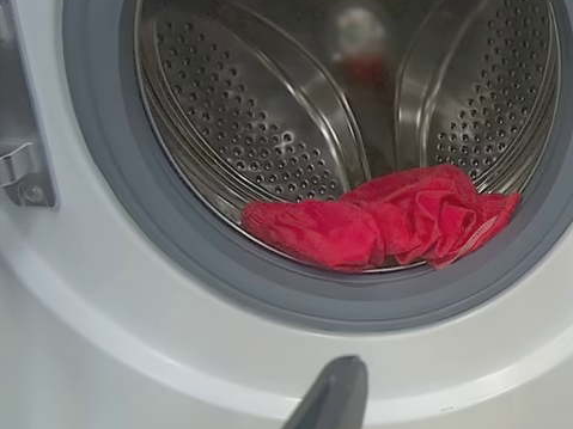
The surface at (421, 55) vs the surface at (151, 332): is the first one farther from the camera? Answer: Yes.
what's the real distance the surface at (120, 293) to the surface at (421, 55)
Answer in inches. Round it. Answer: The distance is about 17 inches.
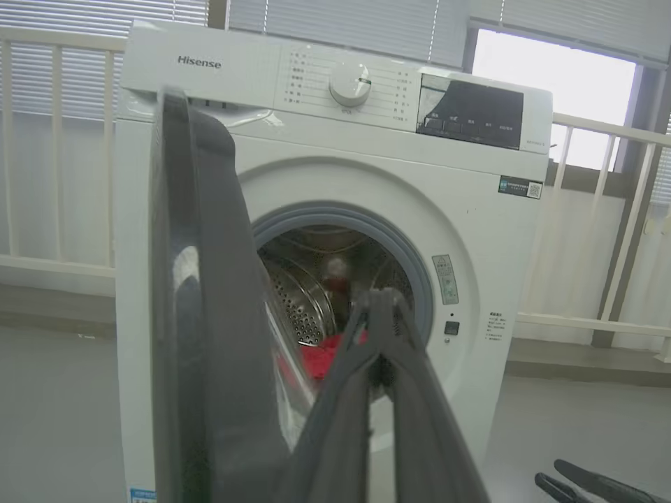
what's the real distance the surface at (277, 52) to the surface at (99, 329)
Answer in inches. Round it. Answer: The distance is about 50 inches.
